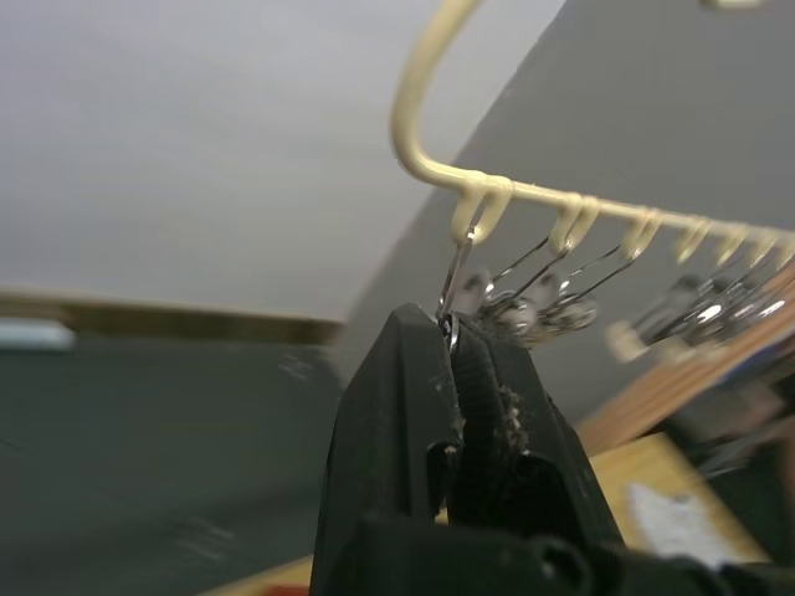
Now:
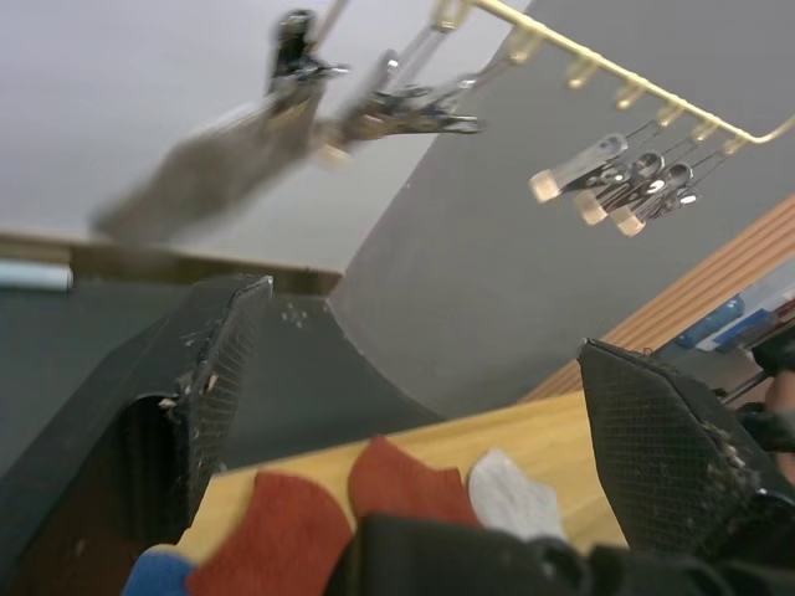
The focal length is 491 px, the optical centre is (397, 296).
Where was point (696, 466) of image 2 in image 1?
on the gripper
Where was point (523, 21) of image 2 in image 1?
moved
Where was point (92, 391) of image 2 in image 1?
on the gripper
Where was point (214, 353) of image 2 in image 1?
on the gripper
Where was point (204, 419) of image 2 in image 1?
on the gripper
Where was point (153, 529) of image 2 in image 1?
on the gripper
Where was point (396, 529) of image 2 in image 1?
on the gripper
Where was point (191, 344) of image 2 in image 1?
on the gripper
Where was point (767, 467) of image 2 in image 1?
on the gripper
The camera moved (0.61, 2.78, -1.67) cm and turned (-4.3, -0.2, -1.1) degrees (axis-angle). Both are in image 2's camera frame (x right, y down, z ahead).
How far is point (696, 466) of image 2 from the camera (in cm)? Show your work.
In image 1: it moves with the camera, so can't triangulate
Estimated depth: about 6.8 cm
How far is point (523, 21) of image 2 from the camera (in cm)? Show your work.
In image 1: it moved, so can't triangulate
Estimated depth: about 18.3 cm
